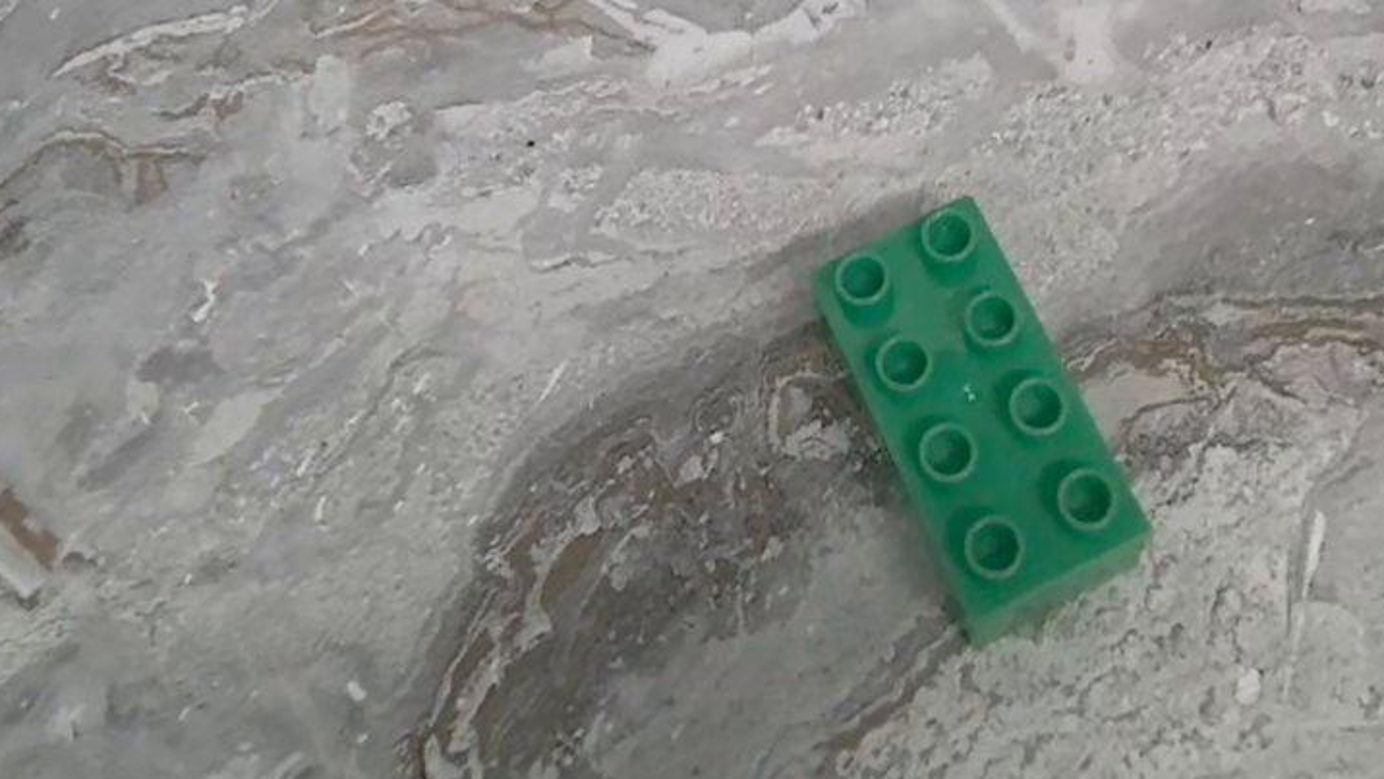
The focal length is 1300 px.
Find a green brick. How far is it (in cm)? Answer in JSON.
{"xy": [1009, 476], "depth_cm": 20.8}
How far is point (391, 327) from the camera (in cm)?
24.9
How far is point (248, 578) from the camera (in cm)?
23.4
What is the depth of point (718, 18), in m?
0.27
